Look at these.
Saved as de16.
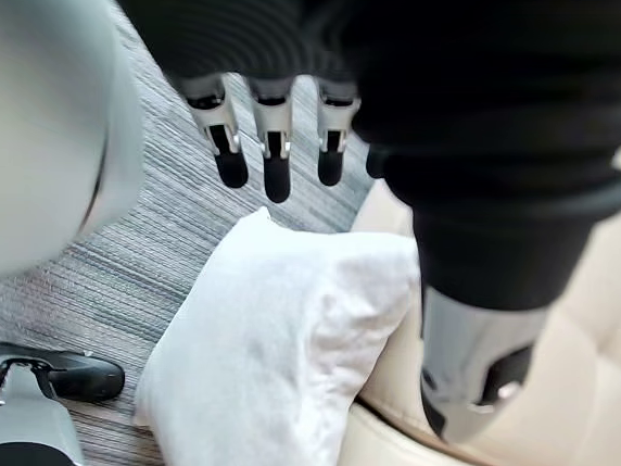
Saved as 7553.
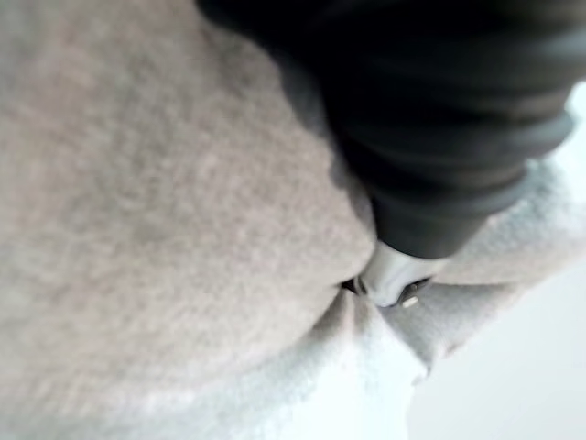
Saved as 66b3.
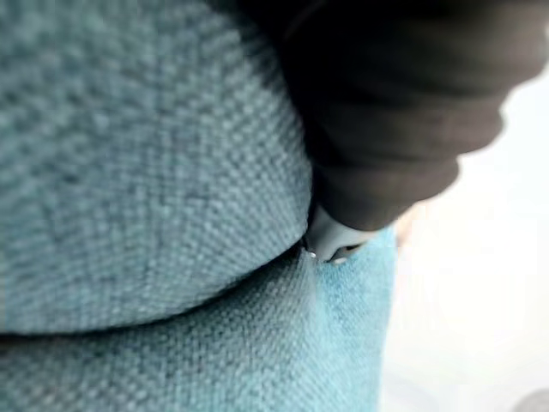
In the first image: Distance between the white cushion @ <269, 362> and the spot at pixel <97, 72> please Looks like 11.0 inches.
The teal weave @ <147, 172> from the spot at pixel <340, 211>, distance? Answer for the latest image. I'd say 1.8 inches.
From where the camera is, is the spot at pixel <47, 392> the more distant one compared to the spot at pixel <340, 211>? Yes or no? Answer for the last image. no
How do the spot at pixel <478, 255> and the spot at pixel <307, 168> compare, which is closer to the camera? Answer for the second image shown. Going with the spot at pixel <307, 168>.
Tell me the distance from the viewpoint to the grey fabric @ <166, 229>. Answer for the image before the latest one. Approximately 2.1 inches.
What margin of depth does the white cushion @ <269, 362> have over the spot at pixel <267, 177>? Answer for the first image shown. The white cushion @ <269, 362> is 6.1 inches farther back.
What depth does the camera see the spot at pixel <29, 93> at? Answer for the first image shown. 4.6 inches, roughly.
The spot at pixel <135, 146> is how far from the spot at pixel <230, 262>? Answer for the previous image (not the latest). roughly 1.2 inches
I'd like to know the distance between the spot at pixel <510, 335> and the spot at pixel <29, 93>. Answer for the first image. I'd say 6.4 inches.
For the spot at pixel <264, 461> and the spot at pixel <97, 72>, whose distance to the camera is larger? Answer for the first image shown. The spot at pixel <264, 461> is deeper.
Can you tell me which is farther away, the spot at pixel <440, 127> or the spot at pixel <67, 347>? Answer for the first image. The more distant is the spot at pixel <67, 347>.
